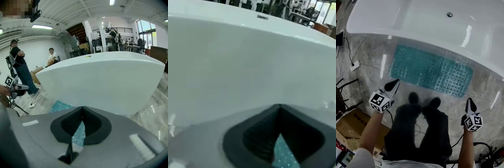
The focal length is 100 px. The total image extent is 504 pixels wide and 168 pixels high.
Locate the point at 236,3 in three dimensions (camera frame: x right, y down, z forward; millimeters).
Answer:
(-657, -2535, 2590)

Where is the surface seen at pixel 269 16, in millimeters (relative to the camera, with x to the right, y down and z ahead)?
(149, -637, 793)

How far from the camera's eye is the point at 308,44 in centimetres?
31.6

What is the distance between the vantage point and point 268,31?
262 mm

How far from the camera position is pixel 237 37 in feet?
0.858

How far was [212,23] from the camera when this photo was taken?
22.6 cm

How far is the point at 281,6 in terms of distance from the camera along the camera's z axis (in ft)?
6.501

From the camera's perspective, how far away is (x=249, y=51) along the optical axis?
0.986ft

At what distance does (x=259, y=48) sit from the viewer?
298mm

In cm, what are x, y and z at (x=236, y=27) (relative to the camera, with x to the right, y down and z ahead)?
(-4.6, -14.7, 23.8)

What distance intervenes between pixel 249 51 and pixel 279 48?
10.1cm

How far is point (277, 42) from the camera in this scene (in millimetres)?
289

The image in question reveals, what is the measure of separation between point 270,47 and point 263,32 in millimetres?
57

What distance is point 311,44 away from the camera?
12.50 inches
